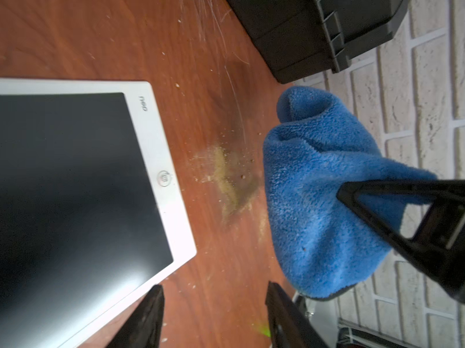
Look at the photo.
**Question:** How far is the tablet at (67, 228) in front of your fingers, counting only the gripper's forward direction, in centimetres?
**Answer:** 3.5 cm ahead.

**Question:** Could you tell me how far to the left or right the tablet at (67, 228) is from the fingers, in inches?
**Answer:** It comes to 3.7 in left.

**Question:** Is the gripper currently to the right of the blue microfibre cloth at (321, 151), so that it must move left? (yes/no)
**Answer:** No.

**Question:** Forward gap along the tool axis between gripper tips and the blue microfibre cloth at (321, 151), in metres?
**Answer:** Around 0.100 m forward.

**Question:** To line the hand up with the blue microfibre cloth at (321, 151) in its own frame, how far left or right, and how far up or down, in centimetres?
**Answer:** Shift 9.1 cm right and 3.1 cm up.

